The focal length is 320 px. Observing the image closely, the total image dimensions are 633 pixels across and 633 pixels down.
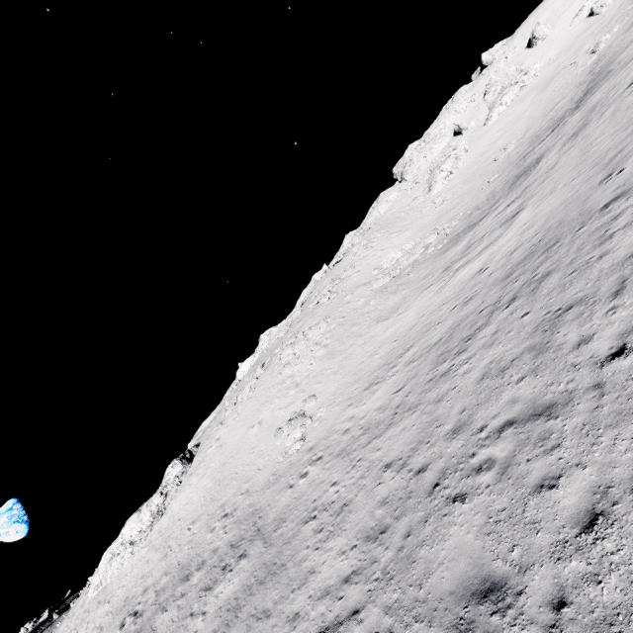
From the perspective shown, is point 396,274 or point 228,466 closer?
point 228,466

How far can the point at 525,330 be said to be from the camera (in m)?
10.8

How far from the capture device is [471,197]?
35344 millimetres

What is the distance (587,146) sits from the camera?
61.8 ft

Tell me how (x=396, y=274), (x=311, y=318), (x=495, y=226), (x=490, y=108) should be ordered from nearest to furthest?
1. (x=495, y=226)
2. (x=396, y=274)
3. (x=311, y=318)
4. (x=490, y=108)

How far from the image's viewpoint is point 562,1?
5391 centimetres

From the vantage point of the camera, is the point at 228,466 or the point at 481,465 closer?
the point at 481,465

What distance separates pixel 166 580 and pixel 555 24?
86.6 metres

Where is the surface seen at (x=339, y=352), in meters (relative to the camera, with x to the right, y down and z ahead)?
(1.99, 3.09, 27.12)

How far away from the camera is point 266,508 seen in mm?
17656

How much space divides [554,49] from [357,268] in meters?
45.7

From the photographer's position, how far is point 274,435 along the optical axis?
24.5 meters

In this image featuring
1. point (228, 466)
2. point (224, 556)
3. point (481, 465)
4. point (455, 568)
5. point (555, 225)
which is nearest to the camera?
point (455, 568)

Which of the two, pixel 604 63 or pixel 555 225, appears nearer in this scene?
pixel 555 225

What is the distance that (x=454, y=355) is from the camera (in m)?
13.8

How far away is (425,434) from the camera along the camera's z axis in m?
11.3

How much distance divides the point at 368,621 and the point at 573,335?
9098 millimetres

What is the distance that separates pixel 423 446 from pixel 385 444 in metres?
2.48

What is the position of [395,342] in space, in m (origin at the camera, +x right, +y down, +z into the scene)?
(5.27, 1.76, 21.22)

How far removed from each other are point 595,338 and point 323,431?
48.3 feet

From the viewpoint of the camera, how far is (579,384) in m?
7.57

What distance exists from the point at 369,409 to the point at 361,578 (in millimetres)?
8636

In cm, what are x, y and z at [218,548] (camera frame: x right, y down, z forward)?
(-570, 1343, 1833)
